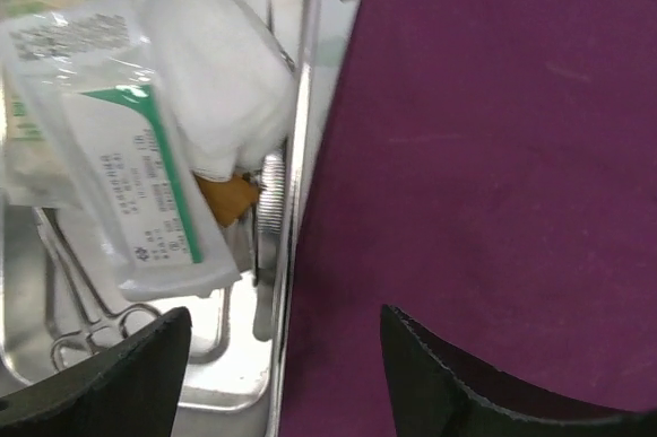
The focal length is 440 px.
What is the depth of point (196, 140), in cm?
17.2
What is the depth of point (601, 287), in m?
0.207
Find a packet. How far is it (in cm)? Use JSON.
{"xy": [78, 66], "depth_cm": 15.9}
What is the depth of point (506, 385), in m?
0.081
